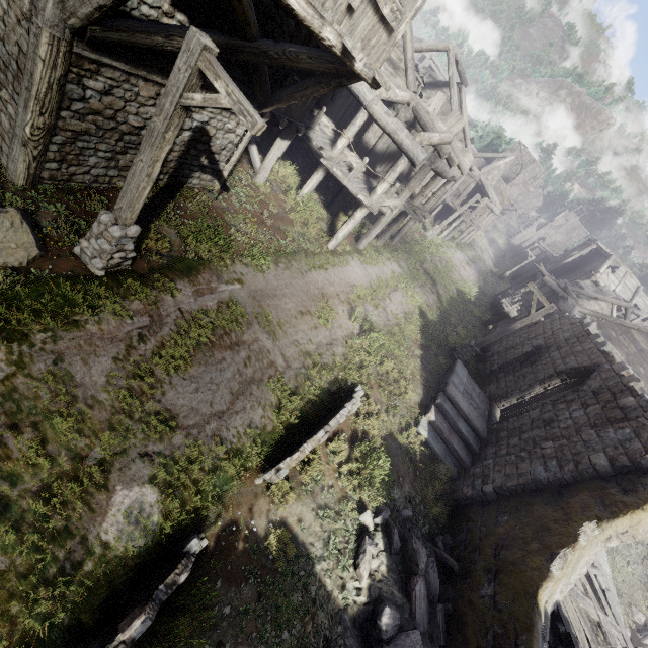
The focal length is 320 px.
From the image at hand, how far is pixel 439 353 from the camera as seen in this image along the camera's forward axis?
1534cm

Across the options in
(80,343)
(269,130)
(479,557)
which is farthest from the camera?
(269,130)

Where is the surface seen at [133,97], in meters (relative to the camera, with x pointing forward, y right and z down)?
(6.74, -3.97, -4.71)

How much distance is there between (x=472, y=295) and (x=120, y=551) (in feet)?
87.2

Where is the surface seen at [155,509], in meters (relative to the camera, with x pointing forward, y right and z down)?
(5.22, -2.72, 2.99)

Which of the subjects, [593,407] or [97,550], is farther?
[593,407]

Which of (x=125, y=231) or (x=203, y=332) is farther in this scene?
(x=203, y=332)

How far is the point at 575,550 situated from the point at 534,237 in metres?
74.4

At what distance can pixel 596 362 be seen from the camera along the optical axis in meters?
11.6

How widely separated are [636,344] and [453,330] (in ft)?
47.5

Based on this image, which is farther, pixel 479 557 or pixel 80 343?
pixel 479 557

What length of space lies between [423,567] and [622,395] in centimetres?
770

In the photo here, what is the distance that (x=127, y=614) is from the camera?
13.6ft

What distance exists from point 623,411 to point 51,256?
47.5 feet

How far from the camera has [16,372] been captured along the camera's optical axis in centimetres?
500

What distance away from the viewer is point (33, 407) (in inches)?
194

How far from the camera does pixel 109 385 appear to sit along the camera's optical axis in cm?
571

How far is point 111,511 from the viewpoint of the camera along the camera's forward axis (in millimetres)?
4852

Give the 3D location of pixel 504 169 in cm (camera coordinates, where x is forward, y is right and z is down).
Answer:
(3381, 1886, -1611)

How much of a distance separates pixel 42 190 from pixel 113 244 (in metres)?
2.38

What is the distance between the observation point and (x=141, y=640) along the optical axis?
4266 millimetres

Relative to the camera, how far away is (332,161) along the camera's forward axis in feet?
41.4

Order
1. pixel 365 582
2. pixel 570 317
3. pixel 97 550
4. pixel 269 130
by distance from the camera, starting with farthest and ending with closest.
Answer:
pixel 570 317 > pixel 269 130 > pixel 365 582 > pixel 97 550
